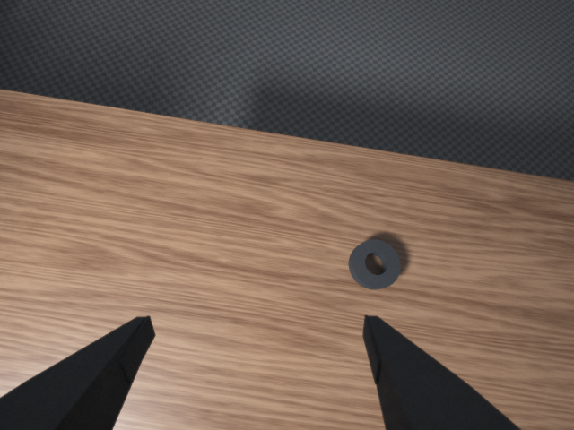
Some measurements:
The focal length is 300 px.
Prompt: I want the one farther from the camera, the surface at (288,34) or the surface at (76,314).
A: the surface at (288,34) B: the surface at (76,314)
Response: A

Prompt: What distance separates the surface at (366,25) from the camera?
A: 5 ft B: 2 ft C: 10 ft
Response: A

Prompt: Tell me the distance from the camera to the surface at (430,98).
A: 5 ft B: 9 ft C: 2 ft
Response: A

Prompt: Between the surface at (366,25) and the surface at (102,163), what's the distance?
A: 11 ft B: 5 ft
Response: B

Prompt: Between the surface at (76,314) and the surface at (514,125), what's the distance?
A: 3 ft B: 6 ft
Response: B

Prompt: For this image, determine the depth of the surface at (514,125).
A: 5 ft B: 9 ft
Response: A

